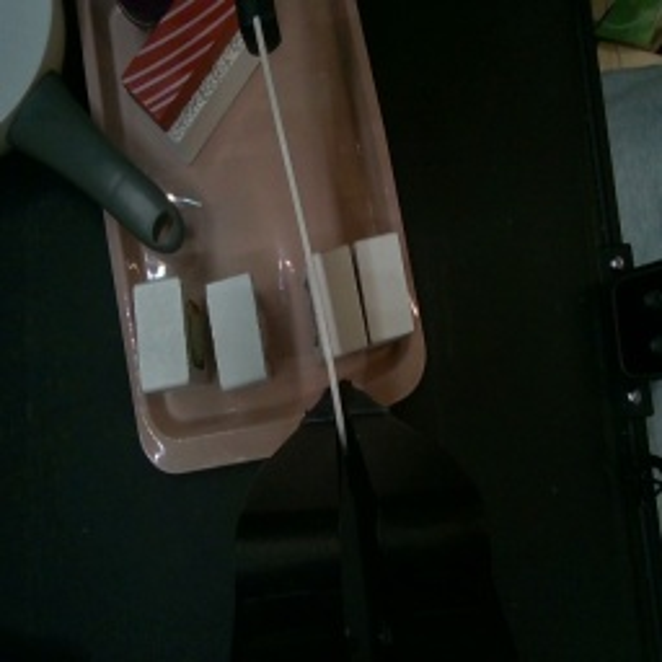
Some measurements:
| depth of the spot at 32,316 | 22 cm |
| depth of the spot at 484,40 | 25 cm |
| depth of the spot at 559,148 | 25 cm |
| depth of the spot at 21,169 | 22 cm |
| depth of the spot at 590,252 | 25 cm |
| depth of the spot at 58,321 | 22 cm |
